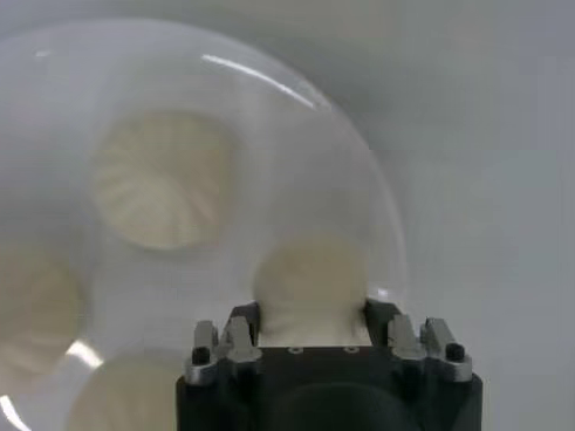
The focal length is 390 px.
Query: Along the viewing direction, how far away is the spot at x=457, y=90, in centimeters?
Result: 30.2 cm
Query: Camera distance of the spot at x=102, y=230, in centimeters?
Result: 23.6 cm
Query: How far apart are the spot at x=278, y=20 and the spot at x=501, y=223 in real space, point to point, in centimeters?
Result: 23.8 cm
